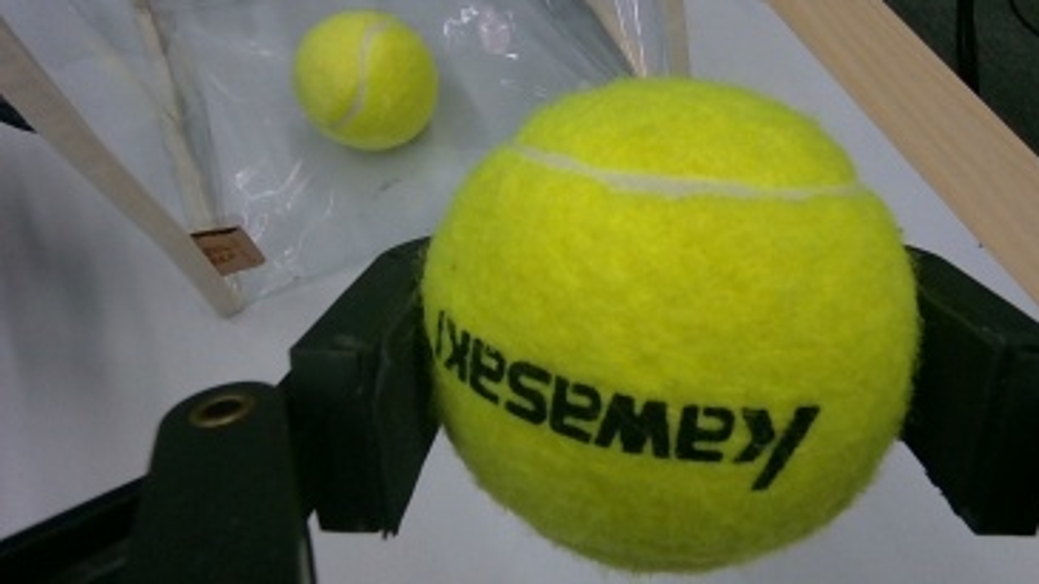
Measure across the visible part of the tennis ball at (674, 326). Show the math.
Actual size: about 6.0 cm
Opposite edges: (425, 326), (918, 326)
Apparent size = 918 - 425 = 493 px
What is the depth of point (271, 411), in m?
0.064
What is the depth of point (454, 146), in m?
0.331
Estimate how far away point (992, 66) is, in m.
1.284
